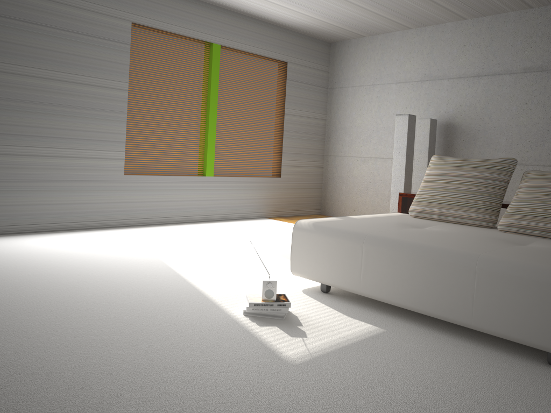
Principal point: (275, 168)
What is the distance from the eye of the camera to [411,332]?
9.36 feet

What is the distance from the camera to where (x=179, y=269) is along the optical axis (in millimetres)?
4048

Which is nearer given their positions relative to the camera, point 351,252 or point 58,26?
point 351,252

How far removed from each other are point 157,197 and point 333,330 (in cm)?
411

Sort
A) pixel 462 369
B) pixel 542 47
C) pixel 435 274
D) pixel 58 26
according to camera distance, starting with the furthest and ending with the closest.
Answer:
pixel 542 47 > pixel 58 26 > pixel 435 274 > pixel 462 369

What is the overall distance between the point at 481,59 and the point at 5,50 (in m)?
6.00

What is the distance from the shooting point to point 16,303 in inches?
117

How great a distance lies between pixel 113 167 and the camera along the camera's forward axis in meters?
5.93

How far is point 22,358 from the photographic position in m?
2.21

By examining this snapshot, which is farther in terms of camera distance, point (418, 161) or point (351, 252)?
point (418, 161)

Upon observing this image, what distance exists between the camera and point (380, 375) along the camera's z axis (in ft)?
7.40

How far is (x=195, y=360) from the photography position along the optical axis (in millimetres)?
2304

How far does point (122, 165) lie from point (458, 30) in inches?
200

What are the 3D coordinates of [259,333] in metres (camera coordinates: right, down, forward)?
(-0.09, 0.94, 2.69)

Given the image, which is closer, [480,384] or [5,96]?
[480,384]

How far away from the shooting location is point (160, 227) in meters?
6.24

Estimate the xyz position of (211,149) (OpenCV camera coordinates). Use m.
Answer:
(-0.93, -0.28, 6.96)

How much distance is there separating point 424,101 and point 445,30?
1.08m

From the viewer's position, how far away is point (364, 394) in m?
2.06

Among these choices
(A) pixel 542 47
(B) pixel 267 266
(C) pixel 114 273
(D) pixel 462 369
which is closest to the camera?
(D) pixel 462 369

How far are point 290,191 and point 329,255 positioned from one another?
4.71m

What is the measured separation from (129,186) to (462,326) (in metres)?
4.40

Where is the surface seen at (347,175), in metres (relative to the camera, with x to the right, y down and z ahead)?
(1.27, 0.12, 8.32)
